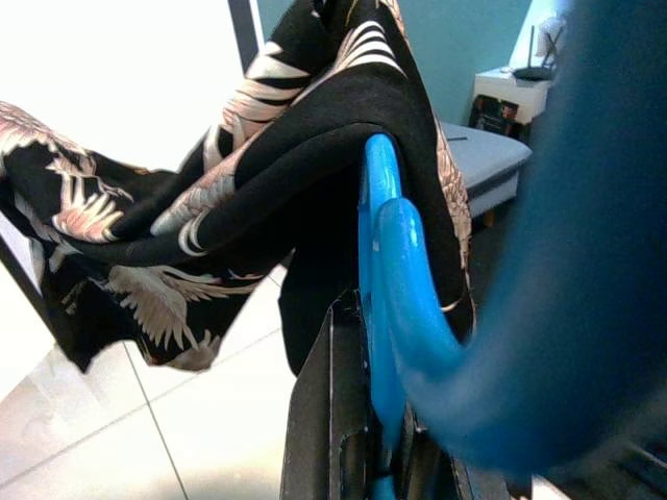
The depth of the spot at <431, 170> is 95 millimeters.
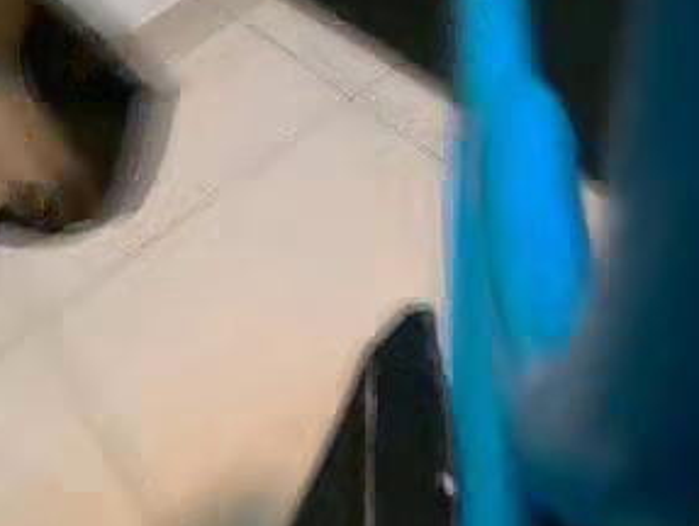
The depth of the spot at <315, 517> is 79 millimeters.
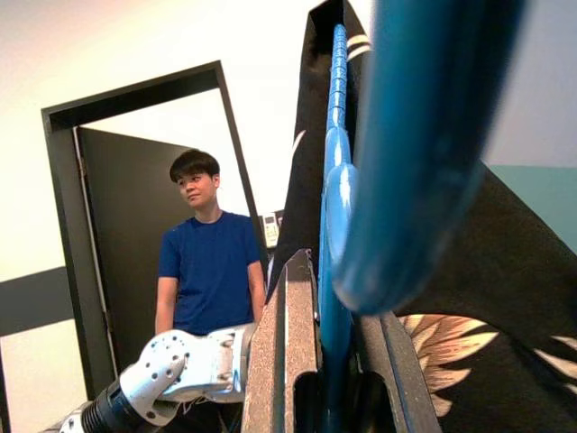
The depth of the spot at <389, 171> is 48 millimeters.
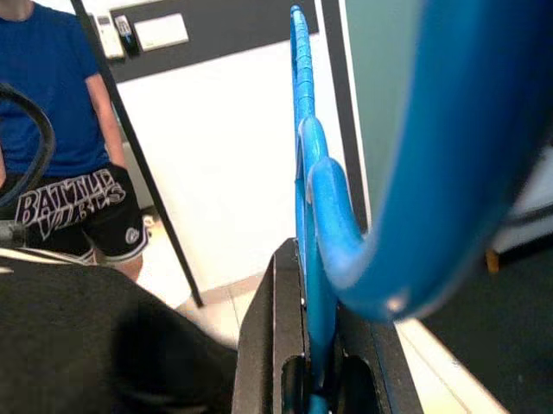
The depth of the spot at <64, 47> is 1019 millimeters.
